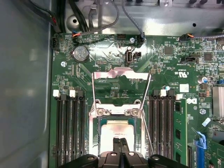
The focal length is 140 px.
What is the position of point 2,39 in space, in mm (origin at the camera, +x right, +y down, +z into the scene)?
(-84, -35, 105)

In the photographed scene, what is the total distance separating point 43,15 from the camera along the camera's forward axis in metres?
0.141

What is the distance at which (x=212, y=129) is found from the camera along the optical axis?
0.633ft

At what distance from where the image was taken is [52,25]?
0.173 meters

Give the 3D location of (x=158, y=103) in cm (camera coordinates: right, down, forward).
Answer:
(6.3, 2.4, 18.8)

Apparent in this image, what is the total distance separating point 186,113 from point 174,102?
0.089 ft

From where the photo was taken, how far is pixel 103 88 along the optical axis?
7.51 inches

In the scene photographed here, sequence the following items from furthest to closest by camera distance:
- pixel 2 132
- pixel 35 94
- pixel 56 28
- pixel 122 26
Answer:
pixel 122 26, pixel 56 28, pixel 35 94, pixel 2 132

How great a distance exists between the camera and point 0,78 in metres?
0.103

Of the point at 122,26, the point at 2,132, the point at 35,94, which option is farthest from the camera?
the point at 122,26

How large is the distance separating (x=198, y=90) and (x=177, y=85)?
0.031 m

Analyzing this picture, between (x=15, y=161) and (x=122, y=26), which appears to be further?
(x=122, y=26)

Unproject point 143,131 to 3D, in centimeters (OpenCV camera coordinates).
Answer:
(4.3, 6.2, 18.7)

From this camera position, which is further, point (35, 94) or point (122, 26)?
point (122, 26)

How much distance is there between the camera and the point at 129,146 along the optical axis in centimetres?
17.8

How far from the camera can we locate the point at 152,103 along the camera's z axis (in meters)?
0.189

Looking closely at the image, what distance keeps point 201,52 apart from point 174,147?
0.139 m

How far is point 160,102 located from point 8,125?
169 mm

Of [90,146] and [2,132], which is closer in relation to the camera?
[2,132]

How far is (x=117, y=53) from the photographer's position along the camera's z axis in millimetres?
194

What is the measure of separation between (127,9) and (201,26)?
12.0 centimetres

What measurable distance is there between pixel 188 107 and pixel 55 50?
0.663 ft

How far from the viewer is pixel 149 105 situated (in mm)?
190
